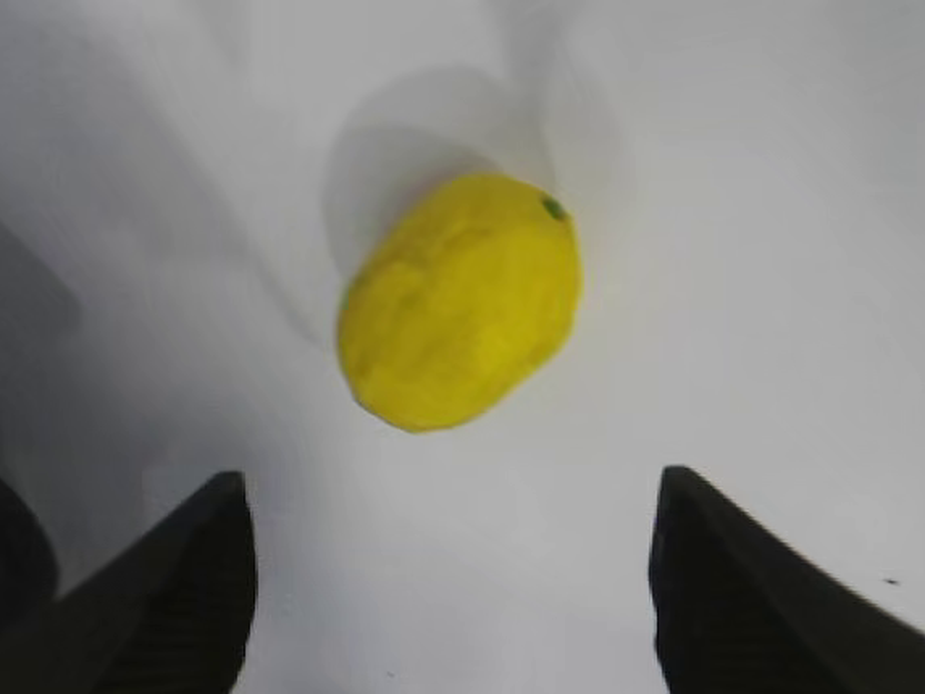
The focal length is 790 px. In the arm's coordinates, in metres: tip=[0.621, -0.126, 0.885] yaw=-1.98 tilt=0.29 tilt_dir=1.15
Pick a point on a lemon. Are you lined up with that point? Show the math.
Lemon: at (462, 302)
Where the gripper would land: (516, 376)
Offset right in the picture ~ -0.012 m
Offset up in the picture ~ 0.015 m
Picture right, in the arm's axes = (cos(yaw), sin(yaw)) = (cos(-1.98), sin(-1.98)) = (-0.398, -0.917)
Picture up, in the arm's axes = (-sin(yaw), cos(yaw)) = (0.917, -0.398)
Move = offset right * picture right + offset up * picture up = -0.012 * (-0.398, -0.917) + 0.015 * (0.917, -0.398) = (0.019, 0.005) m
Goal = tip + move = (0.621, -0.126) + (0.019, 0.005) = (0.640, -0.121) m
Distance to move = sqrt(0.019**2 + 0.005**2) = 0.01965 m
Lined up (within 0.02 m)? 0.01965 < 0.02, so yes
